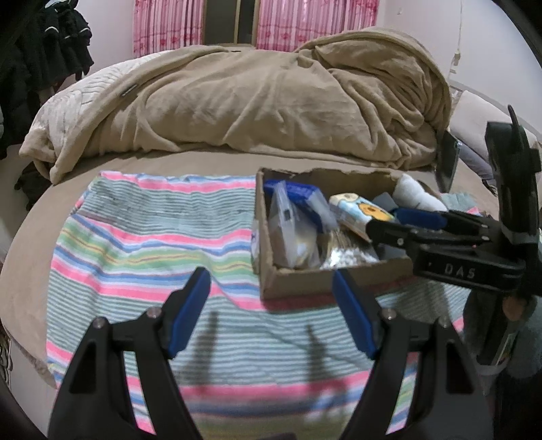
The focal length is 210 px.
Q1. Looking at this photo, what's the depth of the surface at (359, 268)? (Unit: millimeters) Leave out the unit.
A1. 147

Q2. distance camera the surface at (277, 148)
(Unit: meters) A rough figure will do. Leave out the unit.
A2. 0.43

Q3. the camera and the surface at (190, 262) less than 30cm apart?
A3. yes

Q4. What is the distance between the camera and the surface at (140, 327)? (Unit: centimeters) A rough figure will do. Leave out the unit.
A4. 6

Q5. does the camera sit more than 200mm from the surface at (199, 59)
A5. yes

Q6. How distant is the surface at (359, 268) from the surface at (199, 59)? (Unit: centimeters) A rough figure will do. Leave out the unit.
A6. 63

